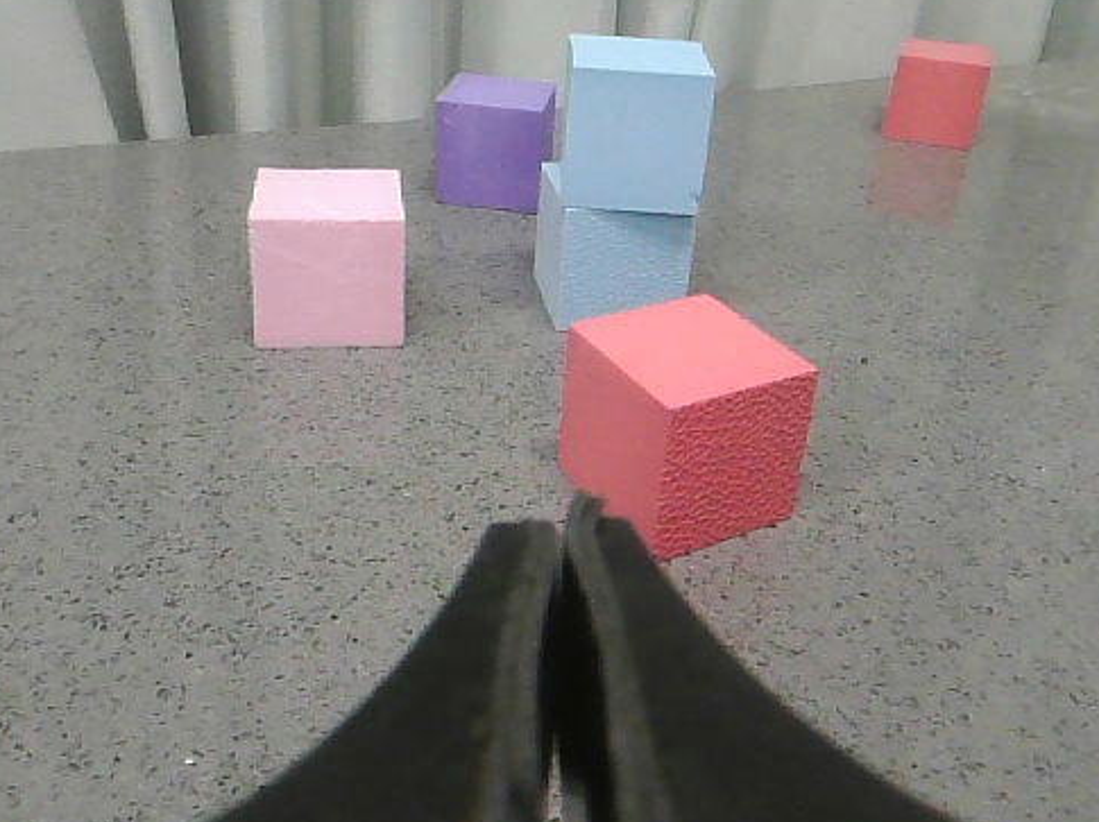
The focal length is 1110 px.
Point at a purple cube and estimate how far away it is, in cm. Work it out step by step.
Location: (492, 118)
Edge pixels: (485, 207), (499, 77)
Size in pixels = sqrt((499 - 485)**2 + (207 - 77)**2) = 131 px
Actual size ~ 7.5 cm
Depth = focal length * actual size / size in pixels = 1110 * 7.5 / 131 = 63.5 cm
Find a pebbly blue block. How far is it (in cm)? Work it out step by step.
Location: (637, 91)
Edge pixels: (633, 209), (644, 39)
Size in pixels = sqrt((644 - 633)**2 + (209 - 39)**2) = 170 px
Actual size ~ 7.4 cm
Depth = focal length * actual size / size in pixels = 1110 * 7.4 / 170 = 48.3 cm
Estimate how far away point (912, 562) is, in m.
0.370
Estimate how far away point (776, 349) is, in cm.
37.1
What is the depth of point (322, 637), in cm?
32.4
